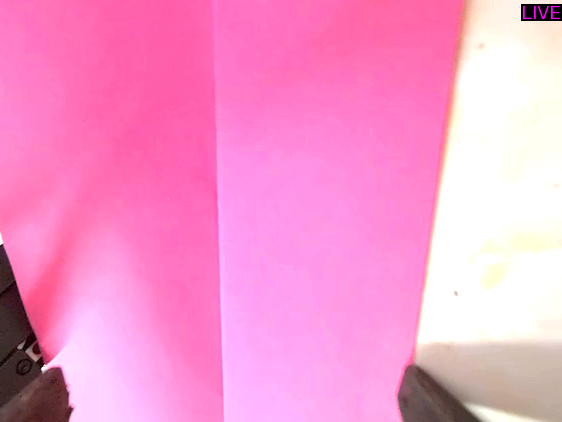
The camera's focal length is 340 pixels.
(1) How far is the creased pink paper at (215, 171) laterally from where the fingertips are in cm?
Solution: left by 0.9
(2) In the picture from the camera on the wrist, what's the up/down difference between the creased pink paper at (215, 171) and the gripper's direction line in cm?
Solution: up by 3.1
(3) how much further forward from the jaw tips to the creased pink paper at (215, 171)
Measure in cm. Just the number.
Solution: 7.6
